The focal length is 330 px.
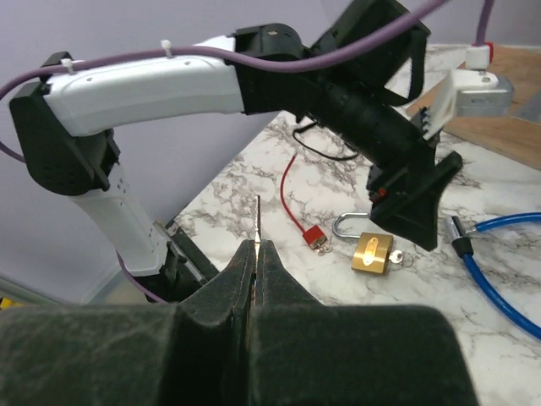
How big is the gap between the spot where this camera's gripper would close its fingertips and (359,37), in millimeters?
218

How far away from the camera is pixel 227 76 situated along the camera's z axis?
0.286 metres

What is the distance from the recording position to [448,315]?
0.424m

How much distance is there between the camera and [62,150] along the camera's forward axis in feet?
1.054

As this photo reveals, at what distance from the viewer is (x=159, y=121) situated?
2.553 feet

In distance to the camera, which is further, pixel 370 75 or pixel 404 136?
pixel 404 136

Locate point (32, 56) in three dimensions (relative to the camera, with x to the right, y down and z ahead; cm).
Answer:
(-43.8, -27.1, 59.8)

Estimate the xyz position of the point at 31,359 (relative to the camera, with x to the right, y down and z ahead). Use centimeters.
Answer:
(-2.3, 1.5, 3.1)

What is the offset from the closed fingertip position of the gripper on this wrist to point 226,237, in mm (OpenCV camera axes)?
(-92, 49, 561)

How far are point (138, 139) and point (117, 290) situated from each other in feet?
1.166

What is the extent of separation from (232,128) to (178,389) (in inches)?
35.35

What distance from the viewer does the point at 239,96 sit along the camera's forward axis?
30.0 cm

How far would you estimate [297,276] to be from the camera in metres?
0.568

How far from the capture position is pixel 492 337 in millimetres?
389

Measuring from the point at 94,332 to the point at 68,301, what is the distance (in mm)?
935

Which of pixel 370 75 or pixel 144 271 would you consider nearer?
pixel 370 75

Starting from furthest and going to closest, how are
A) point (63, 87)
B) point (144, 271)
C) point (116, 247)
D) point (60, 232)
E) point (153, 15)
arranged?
point (60, 232), point (153, 15), point (144, 271), point (116, 247), point (63, 87)

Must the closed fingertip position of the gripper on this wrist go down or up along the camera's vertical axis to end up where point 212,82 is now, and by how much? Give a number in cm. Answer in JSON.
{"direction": "up", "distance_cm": 12.7}

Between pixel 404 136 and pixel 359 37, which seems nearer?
pixel 359 37

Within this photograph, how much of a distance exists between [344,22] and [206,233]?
1.815 feet

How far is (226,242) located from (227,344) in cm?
65.8

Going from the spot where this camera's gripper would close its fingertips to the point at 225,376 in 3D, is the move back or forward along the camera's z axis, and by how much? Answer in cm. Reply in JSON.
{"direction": "back", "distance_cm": 9.1}

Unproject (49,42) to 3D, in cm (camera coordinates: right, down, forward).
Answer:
(-41.2, -29.9, 60.5)

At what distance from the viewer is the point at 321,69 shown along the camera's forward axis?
11.61 inches

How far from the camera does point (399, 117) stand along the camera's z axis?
1.072 ft

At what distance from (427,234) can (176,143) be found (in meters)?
0.648

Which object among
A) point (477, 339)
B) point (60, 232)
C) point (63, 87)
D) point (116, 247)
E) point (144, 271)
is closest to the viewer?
point (63, 87)
